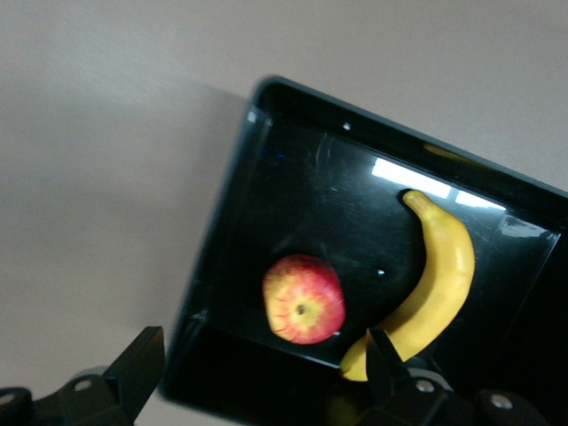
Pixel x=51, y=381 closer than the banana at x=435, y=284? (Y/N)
N
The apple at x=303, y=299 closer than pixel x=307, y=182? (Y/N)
Y
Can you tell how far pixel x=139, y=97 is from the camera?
Close to 30.5cm.
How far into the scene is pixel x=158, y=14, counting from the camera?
I'd estimate 29.3cm.
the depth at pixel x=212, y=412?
It's about 25.7cm away.
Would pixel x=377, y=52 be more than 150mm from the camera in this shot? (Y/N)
Y
